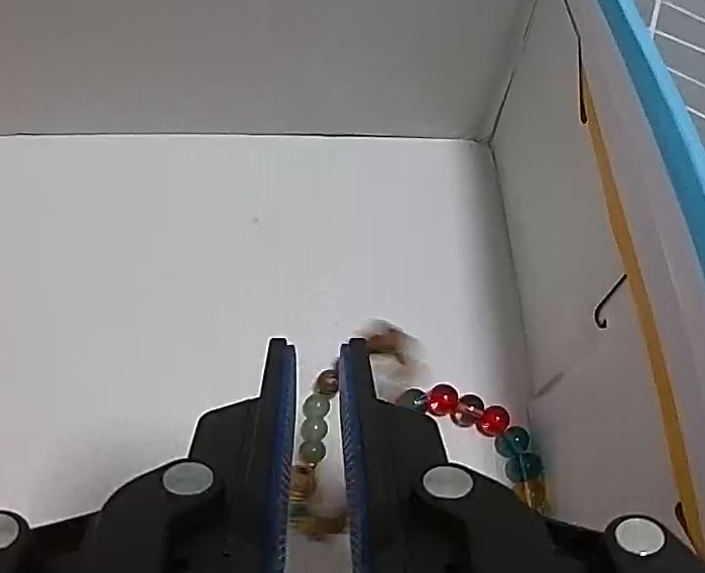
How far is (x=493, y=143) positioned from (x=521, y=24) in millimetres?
60

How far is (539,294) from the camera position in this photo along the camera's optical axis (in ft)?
0.66

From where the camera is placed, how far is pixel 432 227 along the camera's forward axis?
234 mm

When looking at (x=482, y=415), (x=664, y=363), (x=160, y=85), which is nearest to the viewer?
(x=664, y=363)

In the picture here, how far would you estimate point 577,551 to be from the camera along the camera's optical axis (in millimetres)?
75

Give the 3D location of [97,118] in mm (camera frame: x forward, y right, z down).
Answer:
(234, -105, -67)

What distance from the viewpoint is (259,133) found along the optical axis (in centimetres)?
24.7

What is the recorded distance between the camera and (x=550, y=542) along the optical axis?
0.08 m

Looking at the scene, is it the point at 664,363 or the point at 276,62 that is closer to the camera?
the point at 664,363

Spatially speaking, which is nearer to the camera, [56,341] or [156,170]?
[56,341]

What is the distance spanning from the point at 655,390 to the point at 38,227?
0.713 feet

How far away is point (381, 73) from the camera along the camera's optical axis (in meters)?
0.22

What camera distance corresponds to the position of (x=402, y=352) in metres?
0.21

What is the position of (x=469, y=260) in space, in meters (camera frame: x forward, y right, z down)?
(0.228, 0.043, -0.009)

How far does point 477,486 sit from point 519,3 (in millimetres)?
169

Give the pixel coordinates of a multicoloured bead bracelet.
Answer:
(483, 424)

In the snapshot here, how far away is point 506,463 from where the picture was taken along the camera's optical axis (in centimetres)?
19.3
